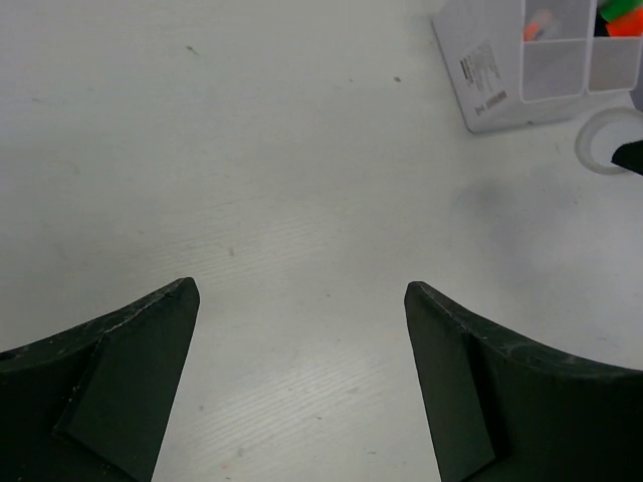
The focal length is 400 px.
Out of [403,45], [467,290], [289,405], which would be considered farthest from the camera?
[403,45]

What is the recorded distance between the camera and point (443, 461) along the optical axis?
0.106m

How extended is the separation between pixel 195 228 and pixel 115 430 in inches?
9.09

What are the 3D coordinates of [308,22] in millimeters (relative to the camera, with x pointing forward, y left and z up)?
(383, 5, 217)

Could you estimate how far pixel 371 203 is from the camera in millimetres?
372

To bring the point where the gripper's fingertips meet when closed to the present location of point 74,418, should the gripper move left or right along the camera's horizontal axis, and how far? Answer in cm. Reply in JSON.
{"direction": "left", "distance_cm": 4.2}

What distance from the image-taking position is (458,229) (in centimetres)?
40.3

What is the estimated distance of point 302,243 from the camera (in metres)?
0.341

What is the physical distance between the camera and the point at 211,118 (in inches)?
13.05

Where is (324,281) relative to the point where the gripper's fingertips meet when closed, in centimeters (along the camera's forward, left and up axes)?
(19.2, -1.4, -1.5)

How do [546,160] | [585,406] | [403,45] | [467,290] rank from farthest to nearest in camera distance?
1. [546,160]
2. [403,45]
3. [467,290]
4. [585,406]

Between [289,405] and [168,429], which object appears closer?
[168,429]

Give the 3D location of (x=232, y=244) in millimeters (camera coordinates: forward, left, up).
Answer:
(319, 66, 0)

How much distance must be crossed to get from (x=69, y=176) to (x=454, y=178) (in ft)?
1.150

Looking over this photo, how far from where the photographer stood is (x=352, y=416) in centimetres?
32.9

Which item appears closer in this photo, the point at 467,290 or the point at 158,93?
the point at 158,93

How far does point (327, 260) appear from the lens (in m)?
0.345

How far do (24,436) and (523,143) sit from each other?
515mm

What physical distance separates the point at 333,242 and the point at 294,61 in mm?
175

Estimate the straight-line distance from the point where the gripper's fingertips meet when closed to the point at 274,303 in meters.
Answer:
0.178

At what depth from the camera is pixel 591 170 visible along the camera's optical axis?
1.619 ft

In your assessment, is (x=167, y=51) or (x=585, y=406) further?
(x=167, y=51)

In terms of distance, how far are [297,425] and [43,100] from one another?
12.33 inches

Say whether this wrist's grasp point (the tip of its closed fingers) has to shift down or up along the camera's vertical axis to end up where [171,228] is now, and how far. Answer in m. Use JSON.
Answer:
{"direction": "up", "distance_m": 0.029}

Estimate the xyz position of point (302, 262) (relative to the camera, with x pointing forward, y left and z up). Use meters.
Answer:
(0.338, 0.009, -0.015)

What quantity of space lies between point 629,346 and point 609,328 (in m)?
0.036

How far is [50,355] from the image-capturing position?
0.078m
